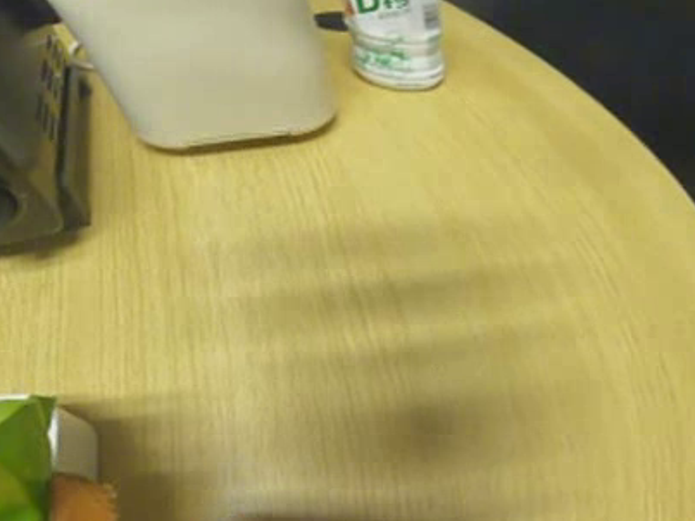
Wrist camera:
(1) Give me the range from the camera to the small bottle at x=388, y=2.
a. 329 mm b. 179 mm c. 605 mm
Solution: a
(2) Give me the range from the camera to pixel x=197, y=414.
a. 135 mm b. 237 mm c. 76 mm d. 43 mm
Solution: b
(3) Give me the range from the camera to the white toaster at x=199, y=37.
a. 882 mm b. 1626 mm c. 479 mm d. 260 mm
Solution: d
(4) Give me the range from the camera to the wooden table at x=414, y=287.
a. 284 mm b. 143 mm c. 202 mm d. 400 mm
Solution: a
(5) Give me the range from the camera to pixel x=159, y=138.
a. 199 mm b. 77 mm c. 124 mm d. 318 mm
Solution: d
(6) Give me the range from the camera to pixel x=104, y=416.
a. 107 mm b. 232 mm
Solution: b
